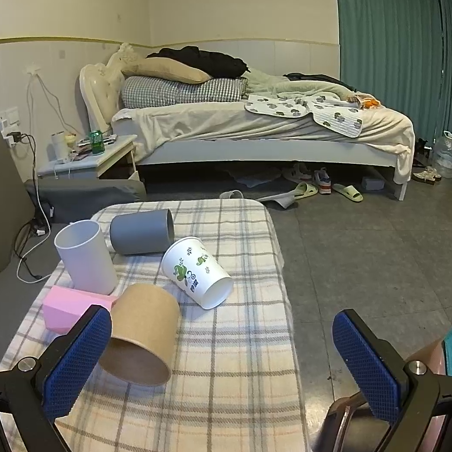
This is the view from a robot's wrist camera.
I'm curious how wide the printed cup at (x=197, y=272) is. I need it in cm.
Around 5.9 cm across.
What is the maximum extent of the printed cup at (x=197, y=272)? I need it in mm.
It comes to about 102 mm.
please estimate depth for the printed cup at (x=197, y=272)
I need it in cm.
The camera is 32.2 cm from the printed cup at (x=197, y=272).
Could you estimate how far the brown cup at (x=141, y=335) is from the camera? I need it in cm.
Maybe 22.0 cm.
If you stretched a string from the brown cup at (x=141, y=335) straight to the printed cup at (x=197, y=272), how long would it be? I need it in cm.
My estimate is 11.9 cm.
